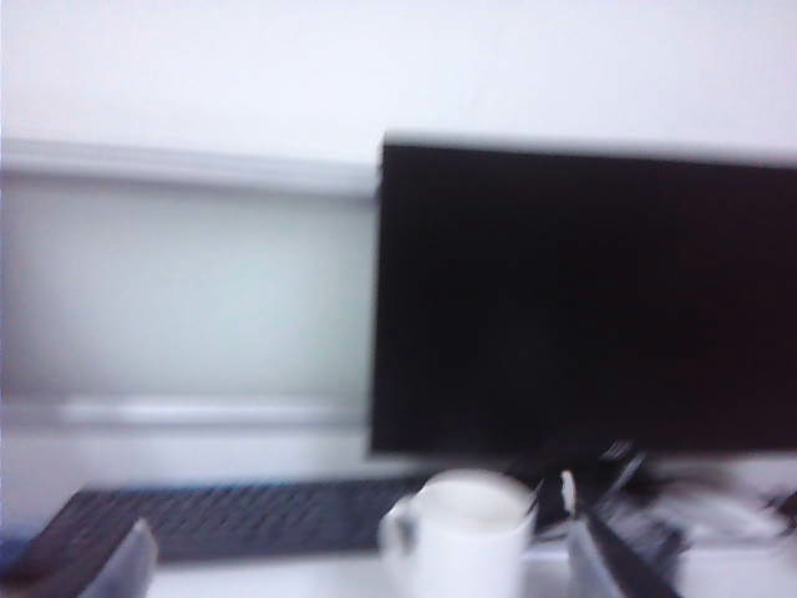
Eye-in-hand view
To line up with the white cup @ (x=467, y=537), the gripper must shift right.
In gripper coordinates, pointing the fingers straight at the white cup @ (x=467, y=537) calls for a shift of 1.8 in to the right and 9.5 in down.
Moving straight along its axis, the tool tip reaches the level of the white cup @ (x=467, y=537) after 7.5 in.
